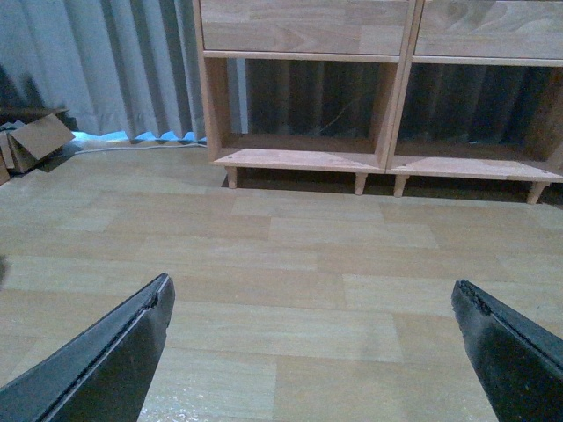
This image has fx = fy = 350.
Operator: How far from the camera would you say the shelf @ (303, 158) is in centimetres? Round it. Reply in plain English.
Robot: From the lens, the shelf @ (303, 158) is about 128 centimeters away.
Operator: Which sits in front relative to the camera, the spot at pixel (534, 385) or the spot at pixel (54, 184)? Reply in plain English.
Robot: Looking at the spot at pixel (534, 385) and the spot at pixel (54, 184), what sits nearer the lens is the spot at pixel (534, 385).
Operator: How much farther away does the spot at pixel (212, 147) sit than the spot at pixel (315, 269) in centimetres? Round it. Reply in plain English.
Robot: The spot at pixel (212, 147) sits deeper in the scene than the spot at pixel (315, 269), by 31 centimeters.
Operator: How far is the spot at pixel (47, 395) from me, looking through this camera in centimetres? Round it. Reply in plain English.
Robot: The spot at pixel (47, 395) has a depth from the camera of 6 centimeters.
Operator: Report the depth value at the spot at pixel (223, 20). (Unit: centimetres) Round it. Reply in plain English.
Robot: The z-distance from the camera to the spot at pixel (223, 20) is 97 centimeters.
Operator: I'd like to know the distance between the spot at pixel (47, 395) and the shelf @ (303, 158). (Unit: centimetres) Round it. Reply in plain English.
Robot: The vector from the spot at pixel (47, 395) to the shelf @ (303, 158) has a length of 125 centimeters.
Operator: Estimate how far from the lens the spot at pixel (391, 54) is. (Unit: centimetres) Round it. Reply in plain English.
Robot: The image puts the spot at pixel (391, 54) at a depth of 100 centimeters.
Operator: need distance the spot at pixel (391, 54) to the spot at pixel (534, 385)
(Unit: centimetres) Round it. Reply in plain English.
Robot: In the real scene, the spot at pixel (391, 54) and the spot at pixel (534, 385) are separated by 108 centimeters, point to point.
